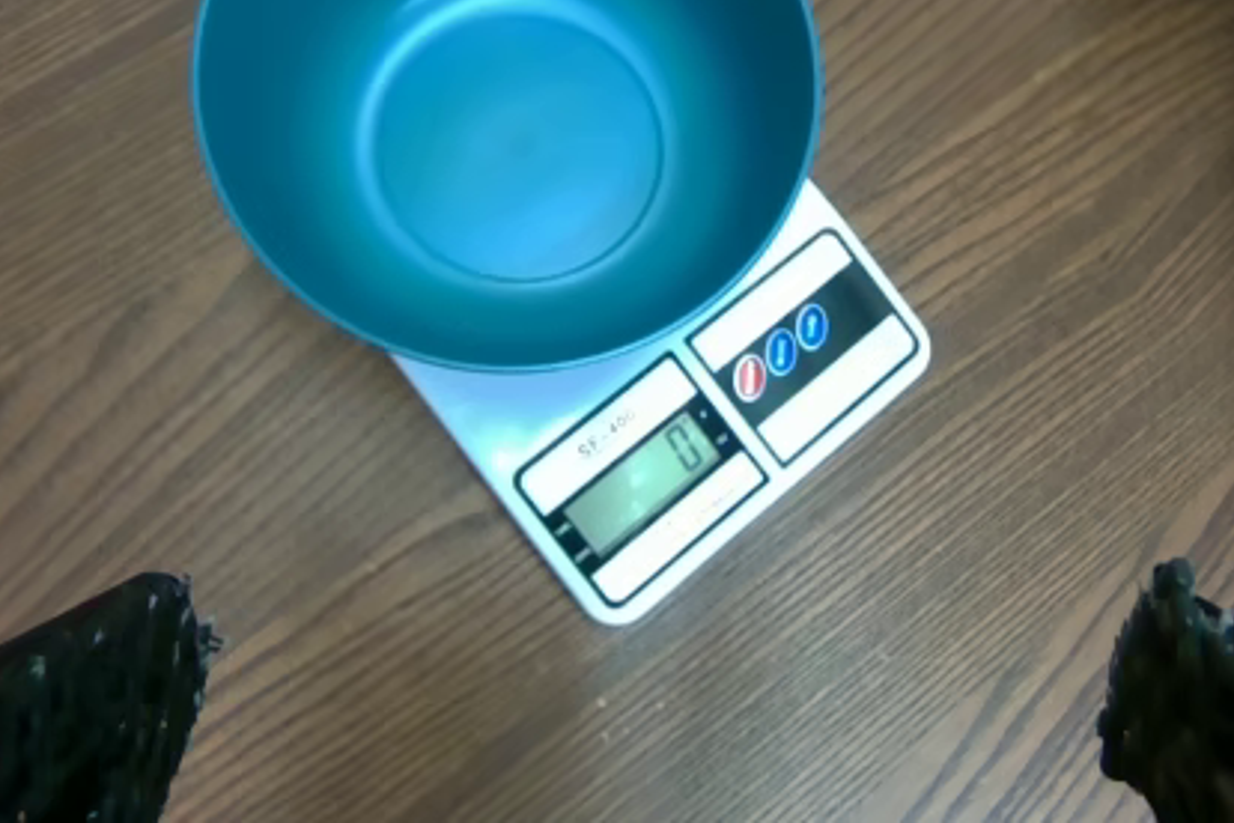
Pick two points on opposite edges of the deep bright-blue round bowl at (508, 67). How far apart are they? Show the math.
Actual size ≈ 16.6 cm
Edges: (192, 82), (821, 82)
Apparent size = 821 - 192 = 629 px
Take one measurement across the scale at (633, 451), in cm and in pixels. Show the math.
Actual size ≈ 15.1 cm
Edges: (500, 502), (855, 239)
Apparent size = √((855 - 500)² + (502 - 239)²) = 442 px
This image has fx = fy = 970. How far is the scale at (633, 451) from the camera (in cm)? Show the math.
Depth = focal length · actual size / apparent size = 970 · 15.1 / 442 = 33.1 cm
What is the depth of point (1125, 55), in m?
0.40
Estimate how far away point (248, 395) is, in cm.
32.9
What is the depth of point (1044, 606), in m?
0.34
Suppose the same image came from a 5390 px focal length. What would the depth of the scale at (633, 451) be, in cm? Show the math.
Depth = focal length · actual size / apparent size = 5390 · 15.1 / 442 = 184.1 cm
